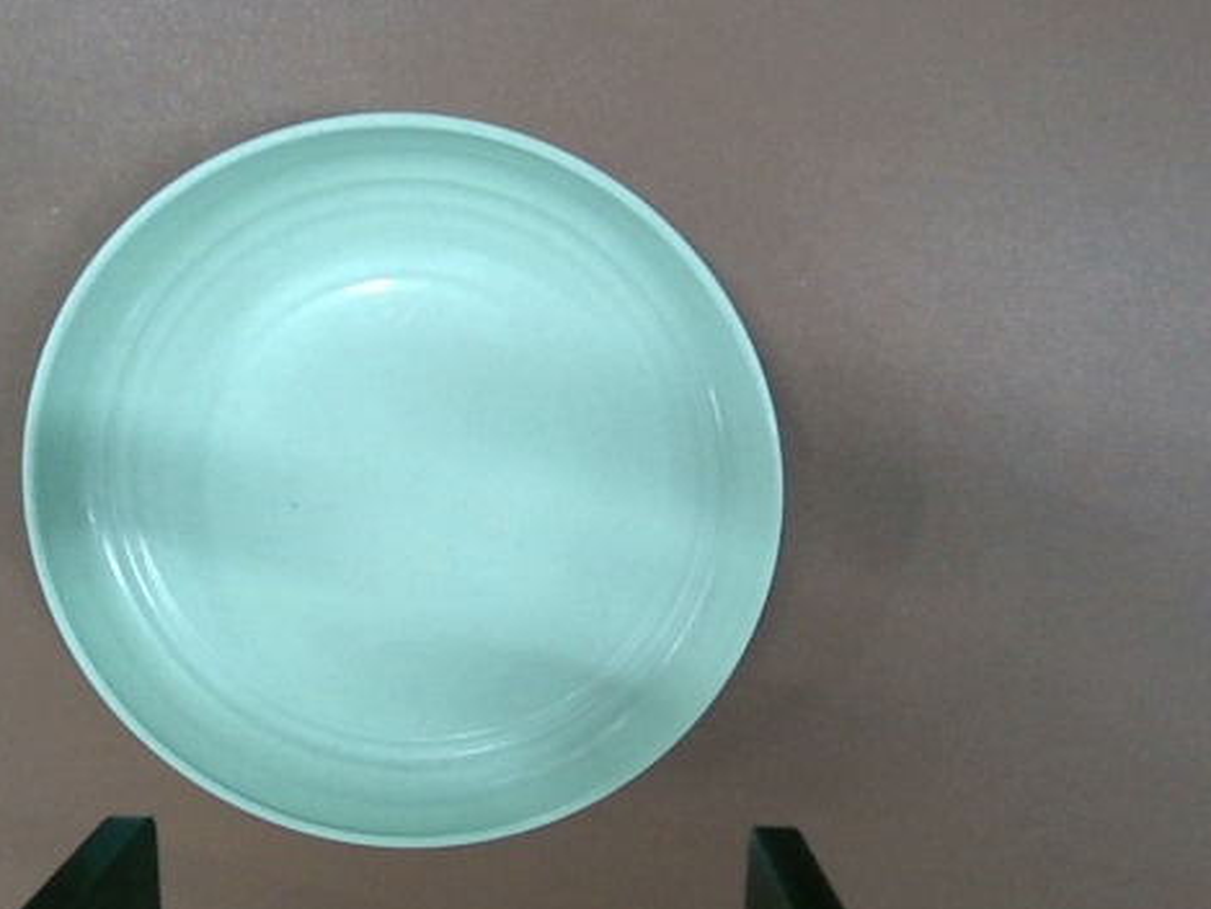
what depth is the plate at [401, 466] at 28.3 centimeters.
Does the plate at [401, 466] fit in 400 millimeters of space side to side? Yes.
